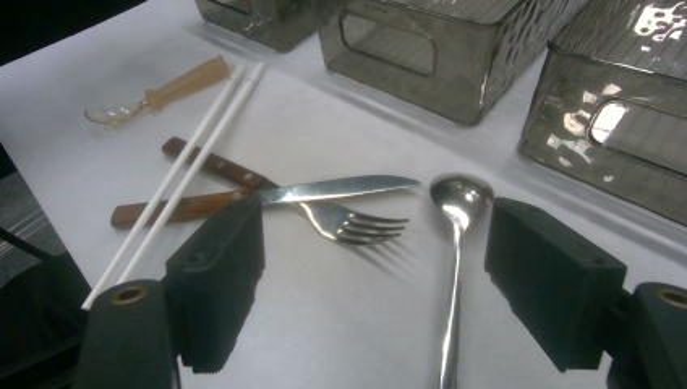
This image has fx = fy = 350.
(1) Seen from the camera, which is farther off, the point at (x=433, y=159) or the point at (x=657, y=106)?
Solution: The point at (x=433, y=159).
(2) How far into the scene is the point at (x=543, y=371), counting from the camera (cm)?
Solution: Approximately 15.6 cm.
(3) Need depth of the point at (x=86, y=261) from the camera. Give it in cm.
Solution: Approximately 22.6 cm.
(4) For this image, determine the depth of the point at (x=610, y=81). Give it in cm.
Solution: Approximately 16.5 cm.
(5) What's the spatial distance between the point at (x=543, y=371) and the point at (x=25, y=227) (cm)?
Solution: Approximately 145.4 cm.
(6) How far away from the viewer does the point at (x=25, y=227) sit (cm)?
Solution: Approximately 110.9 cm.
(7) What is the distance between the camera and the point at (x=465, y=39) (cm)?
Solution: Approximately 20.4 cm.
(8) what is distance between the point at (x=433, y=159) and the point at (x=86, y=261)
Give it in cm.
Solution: Approximately 23.8 cm.
